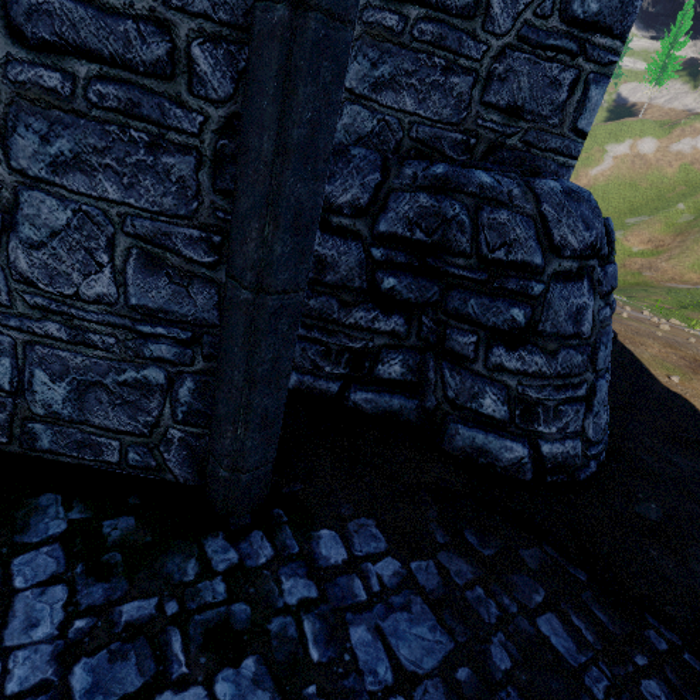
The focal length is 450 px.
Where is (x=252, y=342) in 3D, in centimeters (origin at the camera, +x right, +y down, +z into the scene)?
(-58, -5, 273)

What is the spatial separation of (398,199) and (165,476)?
127 inches

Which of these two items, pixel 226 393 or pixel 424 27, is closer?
pixel 226 393

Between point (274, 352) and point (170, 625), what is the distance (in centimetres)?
171

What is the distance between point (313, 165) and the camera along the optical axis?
2357 millimetres

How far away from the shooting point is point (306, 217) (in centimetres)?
249

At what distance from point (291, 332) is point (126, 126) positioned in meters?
1.40

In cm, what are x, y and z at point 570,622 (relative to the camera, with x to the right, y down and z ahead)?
(161, 199, 326)

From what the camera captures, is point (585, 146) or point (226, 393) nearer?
point (226, 393)

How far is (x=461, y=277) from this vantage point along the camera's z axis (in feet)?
14.3

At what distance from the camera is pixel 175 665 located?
2533 mm

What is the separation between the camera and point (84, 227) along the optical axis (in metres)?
2.70

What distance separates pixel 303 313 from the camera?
15.9ft

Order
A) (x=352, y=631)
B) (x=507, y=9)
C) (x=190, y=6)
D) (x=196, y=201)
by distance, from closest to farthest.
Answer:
(x=190, y=6), (x=196, y=201), (x=352, y=631), (x=507, y=9)

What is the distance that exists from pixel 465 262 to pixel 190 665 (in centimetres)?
372

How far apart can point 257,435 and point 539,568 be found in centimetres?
254

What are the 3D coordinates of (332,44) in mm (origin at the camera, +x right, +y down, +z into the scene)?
(-81, -1423, 2111)

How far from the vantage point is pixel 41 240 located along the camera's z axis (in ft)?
9.01

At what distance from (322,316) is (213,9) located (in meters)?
2.93

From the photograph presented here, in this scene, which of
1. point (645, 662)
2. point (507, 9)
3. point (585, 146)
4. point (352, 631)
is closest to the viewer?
point (352, 631)

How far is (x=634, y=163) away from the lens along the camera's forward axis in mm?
64063

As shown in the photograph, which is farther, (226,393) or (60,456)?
(60,456)

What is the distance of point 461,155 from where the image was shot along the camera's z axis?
15.1 ft
